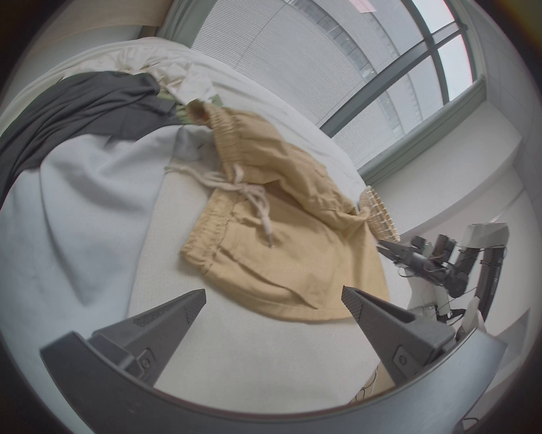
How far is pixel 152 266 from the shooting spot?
99 mm

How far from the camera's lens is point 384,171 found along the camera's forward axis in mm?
1521

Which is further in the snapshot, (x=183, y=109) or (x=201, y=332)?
(x=183, y=109)

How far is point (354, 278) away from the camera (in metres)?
0.269

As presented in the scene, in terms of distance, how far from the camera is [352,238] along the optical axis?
32.4 cm

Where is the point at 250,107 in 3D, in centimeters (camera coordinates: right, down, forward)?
(-6.3, -34.1, 38.5)

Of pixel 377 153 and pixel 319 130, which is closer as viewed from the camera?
pixel 319 130

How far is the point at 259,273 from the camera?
0.142 metres

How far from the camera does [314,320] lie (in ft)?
0.542

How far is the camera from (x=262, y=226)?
0.564ft

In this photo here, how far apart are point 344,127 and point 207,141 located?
1462 millimetres

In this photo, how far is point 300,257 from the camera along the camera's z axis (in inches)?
7.86

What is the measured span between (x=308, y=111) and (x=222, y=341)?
1.522 meters

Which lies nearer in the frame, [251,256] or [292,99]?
[251,256]

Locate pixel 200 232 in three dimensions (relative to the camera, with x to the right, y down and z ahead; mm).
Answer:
(-65, 15, 127)

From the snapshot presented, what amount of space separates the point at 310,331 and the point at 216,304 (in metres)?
0.129

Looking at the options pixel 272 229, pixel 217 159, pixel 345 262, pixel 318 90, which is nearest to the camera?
pixel 272 229

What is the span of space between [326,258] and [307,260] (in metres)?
0.055

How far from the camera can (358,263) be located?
11.43 inches

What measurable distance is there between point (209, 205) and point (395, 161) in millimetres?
2137

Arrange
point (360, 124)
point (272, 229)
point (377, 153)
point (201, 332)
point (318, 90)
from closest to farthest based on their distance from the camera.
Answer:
point (201, 332)
point (272, 229)
point (318, 90)
point (360, 124)
point (377, 153)

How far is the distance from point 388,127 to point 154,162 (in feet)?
6.407

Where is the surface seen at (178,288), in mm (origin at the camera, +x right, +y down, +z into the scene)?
(-78, 60, 104)
